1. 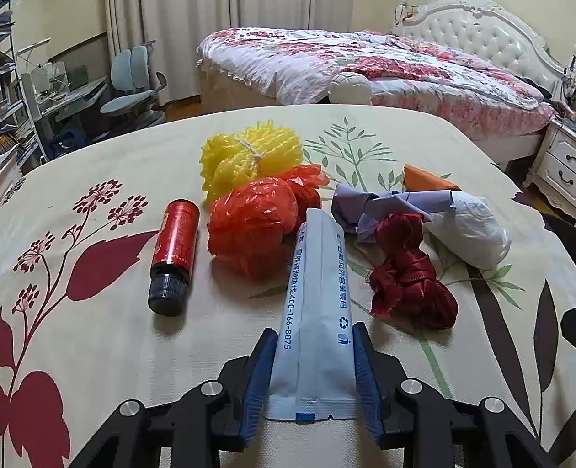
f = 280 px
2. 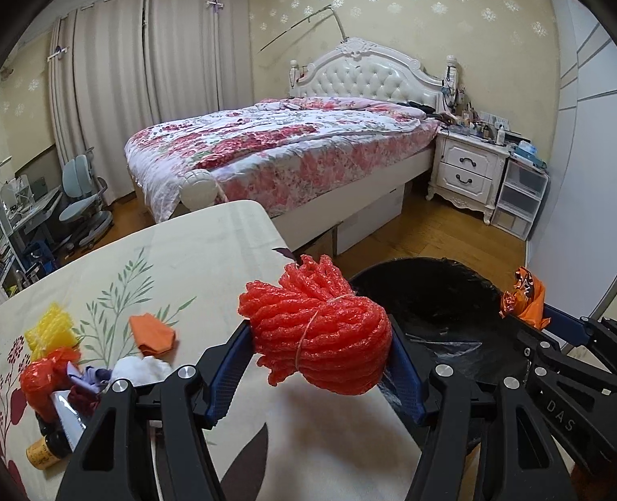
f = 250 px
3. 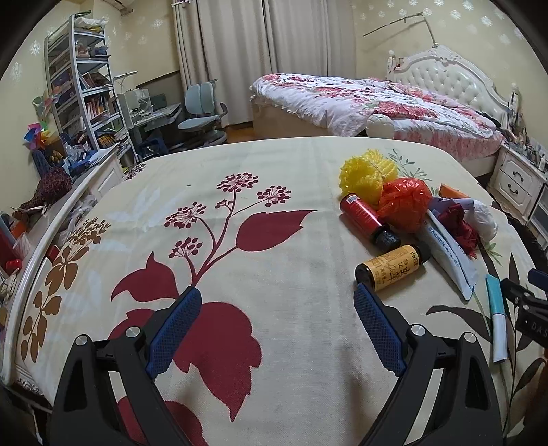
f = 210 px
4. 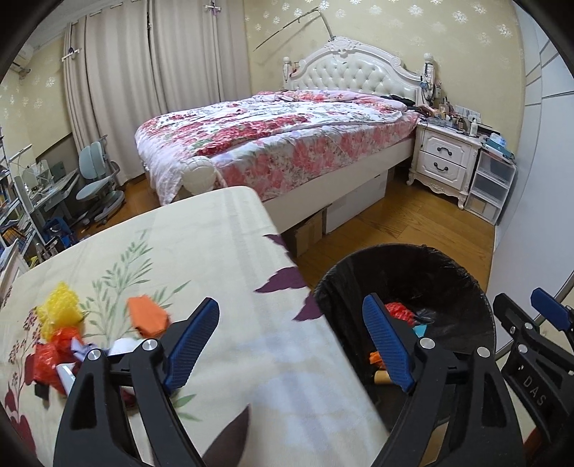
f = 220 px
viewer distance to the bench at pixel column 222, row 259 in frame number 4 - 9.1 in
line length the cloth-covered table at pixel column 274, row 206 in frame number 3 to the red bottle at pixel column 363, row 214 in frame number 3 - 3.9 in
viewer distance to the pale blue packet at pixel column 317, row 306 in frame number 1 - 4.3 in
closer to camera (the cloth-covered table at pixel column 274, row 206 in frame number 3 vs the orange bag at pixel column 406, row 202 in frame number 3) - the orange bag
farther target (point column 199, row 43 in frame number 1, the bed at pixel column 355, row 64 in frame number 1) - point column 199, row 43 in frame number 1
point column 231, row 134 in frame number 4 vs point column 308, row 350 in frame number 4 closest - point column 308, row 350 in frame number 4
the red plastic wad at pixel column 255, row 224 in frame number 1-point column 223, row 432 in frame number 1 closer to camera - point column 223, row 432 in frame number 1
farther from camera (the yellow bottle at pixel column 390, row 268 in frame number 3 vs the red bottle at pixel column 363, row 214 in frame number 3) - the red bottle
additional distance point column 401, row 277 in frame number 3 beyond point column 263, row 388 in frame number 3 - 1.3 in
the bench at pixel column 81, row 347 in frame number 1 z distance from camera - 4.7 in
